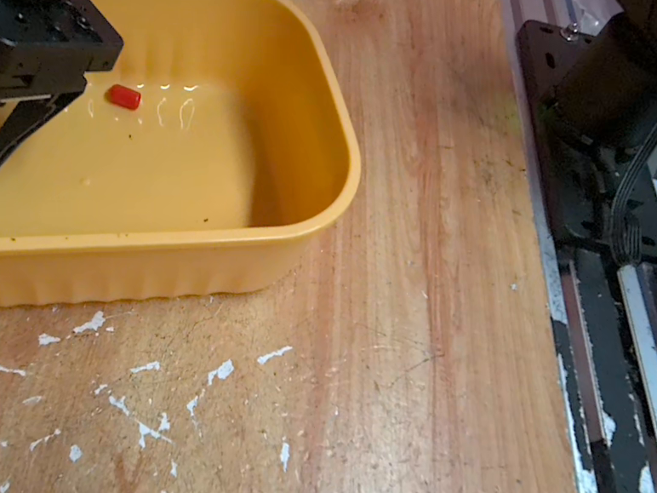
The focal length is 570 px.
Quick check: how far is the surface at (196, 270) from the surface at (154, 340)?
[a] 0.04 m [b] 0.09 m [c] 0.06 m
[a]
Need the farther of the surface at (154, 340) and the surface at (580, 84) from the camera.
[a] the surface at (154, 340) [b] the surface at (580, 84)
[b]
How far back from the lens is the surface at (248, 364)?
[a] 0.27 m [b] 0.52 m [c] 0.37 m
[a]
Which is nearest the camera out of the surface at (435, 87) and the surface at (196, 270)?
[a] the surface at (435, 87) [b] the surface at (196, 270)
[b]
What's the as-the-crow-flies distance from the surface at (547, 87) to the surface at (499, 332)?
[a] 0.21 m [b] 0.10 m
[a]
